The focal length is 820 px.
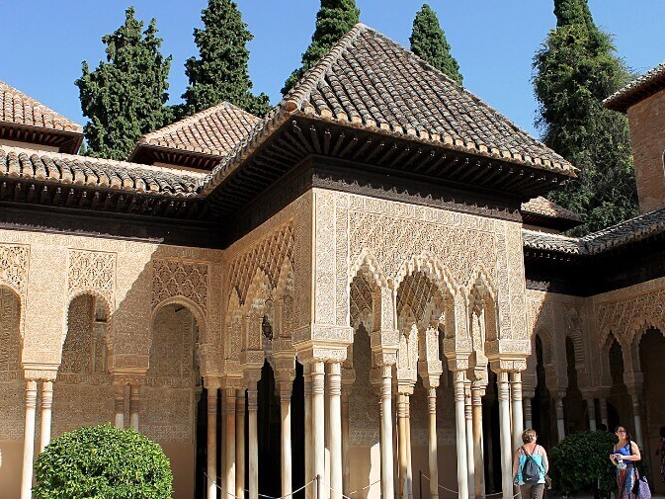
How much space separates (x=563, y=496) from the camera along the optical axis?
13118 mm

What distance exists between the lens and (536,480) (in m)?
9.37

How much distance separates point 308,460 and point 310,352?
4.54 feet

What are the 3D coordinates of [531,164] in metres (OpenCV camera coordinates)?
(2.70, -1.15, 11.16)

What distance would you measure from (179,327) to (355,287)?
3116mm

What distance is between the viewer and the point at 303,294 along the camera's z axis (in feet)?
32.2

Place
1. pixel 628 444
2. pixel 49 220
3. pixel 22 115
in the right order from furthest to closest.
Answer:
pixel 22 115 > pixel 49 220 > pixel 628 444

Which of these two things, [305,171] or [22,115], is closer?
[305,171]

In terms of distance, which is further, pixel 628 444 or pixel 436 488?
pixel 436 488

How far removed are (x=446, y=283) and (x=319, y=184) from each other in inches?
88.3

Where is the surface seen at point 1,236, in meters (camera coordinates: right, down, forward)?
(-4.71, -0.18, 11.60)

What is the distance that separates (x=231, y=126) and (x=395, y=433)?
7.99 metres

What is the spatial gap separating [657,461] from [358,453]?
661 centimetres

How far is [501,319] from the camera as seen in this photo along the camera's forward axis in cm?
1125

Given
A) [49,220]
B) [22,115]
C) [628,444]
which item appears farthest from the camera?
[22,115]

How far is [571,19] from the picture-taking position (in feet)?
96.6

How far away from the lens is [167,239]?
12.7 m

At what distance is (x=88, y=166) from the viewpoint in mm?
12343

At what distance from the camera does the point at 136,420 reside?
12.1 metres

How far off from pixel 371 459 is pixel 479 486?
348 centimetres

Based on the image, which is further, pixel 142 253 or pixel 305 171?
pixel 142 253

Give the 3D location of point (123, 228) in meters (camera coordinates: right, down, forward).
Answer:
(-3.17, -0.31, 12.37)

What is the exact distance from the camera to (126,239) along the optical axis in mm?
12350
